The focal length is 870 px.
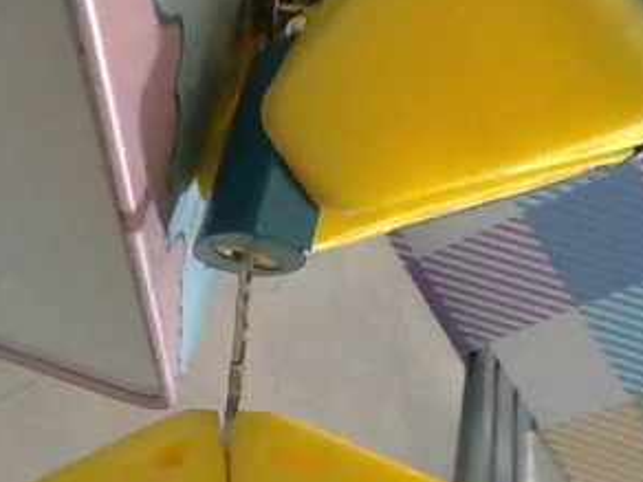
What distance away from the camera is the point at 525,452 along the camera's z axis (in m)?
0.684

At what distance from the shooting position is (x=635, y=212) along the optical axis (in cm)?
65.5

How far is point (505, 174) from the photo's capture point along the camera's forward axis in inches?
3.45

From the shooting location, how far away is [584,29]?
83 mm

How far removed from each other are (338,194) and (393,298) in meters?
0.496

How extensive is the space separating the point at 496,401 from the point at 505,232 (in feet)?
0.414

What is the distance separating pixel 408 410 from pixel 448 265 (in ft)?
0.661

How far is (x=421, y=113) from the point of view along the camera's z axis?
3.36 inches

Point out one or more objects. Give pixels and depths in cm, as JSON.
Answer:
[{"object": "padlock", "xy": [254, 221], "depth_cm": 8.9}]

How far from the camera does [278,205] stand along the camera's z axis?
0.294ft

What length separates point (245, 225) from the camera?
8.9 centimetres

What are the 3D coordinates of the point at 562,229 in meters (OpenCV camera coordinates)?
(0.178, -0.010, 0.672)

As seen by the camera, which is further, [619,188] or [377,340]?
[619,188]

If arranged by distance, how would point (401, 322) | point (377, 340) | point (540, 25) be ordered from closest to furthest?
point (540, 25)
point (377, 340)
point (401, 322)

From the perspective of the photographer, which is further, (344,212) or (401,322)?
(401,322)

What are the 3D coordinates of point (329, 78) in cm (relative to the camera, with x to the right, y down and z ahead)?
(0.1, -1.6, 8.5)

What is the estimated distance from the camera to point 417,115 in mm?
85

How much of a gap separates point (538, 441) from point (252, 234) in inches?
26.49
